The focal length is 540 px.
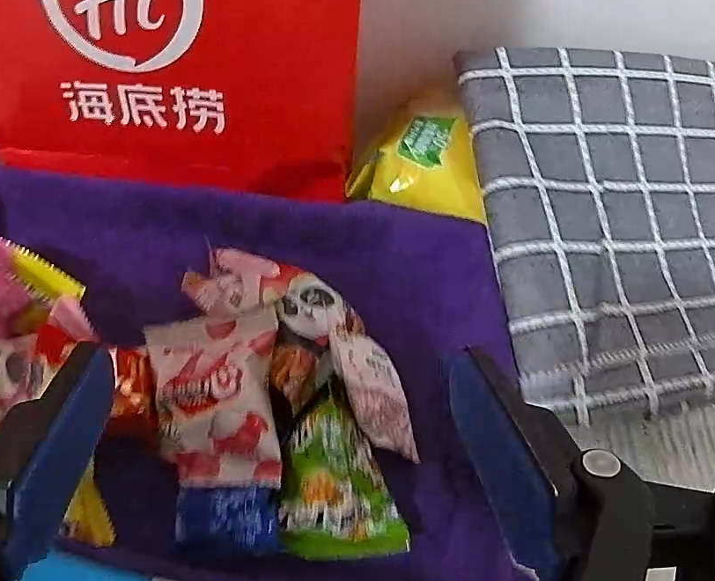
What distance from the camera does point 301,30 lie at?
0.727 ft

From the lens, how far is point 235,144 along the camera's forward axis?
27.3 centimetres

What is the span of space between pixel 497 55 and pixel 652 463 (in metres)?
0.261

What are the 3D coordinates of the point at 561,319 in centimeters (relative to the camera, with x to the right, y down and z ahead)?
(10.2, 1.7, 26.0)

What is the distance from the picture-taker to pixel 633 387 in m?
0.250

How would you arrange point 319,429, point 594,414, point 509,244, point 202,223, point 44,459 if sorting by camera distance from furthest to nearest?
point 202,223 → point 509,244 → point 594,414 → point 319,429 → point 44,459

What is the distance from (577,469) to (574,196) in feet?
0.815

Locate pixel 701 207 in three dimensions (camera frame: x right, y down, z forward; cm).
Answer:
(23.4, -4.5, 31.0)

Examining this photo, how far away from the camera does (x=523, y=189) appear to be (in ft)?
0.939

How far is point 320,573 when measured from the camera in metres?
0.202

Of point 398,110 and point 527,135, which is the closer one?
point 527,135

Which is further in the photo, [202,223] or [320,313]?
[202,223]

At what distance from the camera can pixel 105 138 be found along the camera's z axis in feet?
0.899

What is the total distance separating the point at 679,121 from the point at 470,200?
0.558 feet

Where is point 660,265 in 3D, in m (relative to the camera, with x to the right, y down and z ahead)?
(0.184, -0.008, 0.292)

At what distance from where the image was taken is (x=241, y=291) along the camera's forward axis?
23.3 cm

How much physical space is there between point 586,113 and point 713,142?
111 mm

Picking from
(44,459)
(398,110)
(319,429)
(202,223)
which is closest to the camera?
(44,459)

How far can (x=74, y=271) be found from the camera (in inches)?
11.29

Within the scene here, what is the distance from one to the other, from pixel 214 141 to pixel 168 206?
0.164 ft

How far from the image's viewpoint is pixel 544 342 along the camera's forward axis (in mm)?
256

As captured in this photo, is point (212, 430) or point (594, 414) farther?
point (594, 414)
